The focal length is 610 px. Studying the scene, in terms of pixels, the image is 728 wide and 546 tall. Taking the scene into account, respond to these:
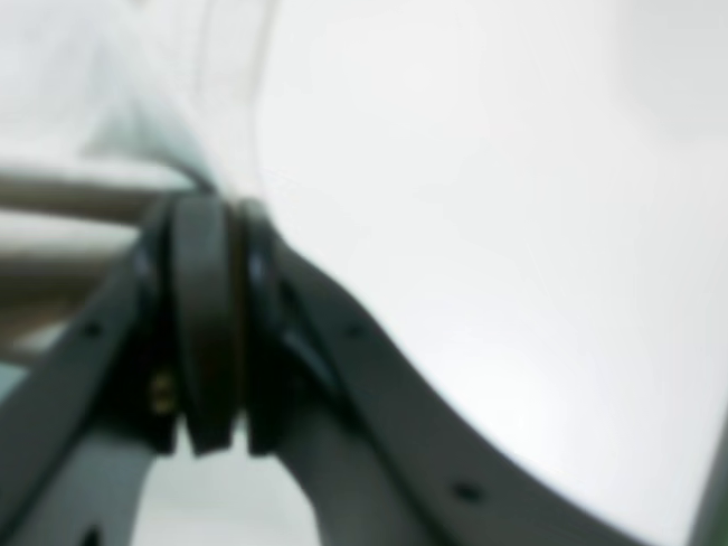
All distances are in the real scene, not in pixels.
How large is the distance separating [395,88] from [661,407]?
15.5 cm

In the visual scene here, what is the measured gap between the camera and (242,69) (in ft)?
0.677

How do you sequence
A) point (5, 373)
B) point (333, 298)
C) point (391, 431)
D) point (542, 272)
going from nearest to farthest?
point (391, 431), point (333, 298), point (5, 373), point (542, 272)

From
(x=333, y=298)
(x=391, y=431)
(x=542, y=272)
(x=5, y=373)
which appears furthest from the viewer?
(x=542, y=272)

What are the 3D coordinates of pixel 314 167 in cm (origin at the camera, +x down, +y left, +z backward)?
(-3.7, 1.8, -21.5)

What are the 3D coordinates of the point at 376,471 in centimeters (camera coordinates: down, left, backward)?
(2.1, -0.1, -6.6)

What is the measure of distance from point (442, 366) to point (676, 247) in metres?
0.099

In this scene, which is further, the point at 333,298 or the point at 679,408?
the point at 679,408

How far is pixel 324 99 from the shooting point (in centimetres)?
21.5

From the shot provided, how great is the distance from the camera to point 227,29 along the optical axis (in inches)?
8.06

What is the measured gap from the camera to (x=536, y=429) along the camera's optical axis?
242 millimetres

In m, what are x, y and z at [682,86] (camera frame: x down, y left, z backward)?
(-0.068, -0.113, -0.255)

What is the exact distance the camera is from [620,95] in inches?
9.76

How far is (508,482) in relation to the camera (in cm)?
6.4

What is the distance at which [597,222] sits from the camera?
24.7 cm

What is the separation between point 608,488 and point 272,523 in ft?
0.416

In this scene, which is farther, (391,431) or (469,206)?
(469,206)

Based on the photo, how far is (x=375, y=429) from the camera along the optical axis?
6.8cm

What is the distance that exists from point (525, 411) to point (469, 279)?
53 mm

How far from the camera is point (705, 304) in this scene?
0.853ft

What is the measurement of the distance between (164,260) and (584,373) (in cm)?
19.0

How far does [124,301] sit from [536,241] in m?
0.181

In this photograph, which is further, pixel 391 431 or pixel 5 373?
pixel 5 373
